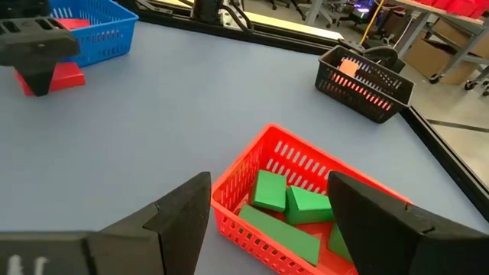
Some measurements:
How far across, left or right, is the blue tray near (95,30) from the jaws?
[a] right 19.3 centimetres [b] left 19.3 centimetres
b
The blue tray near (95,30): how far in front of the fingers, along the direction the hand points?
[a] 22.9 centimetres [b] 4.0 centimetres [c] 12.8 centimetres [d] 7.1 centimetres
a
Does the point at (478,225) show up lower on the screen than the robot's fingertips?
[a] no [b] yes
b
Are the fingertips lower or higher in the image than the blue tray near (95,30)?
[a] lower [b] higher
a
